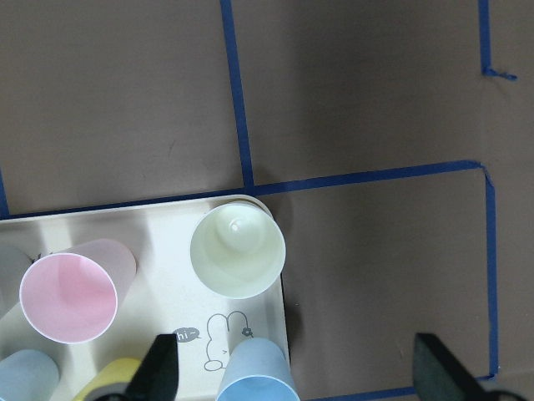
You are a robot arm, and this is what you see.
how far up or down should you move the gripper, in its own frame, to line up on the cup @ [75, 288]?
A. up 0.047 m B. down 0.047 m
B
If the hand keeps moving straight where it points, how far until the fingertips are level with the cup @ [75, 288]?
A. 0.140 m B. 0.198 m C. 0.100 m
B
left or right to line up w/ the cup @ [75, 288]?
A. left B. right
A
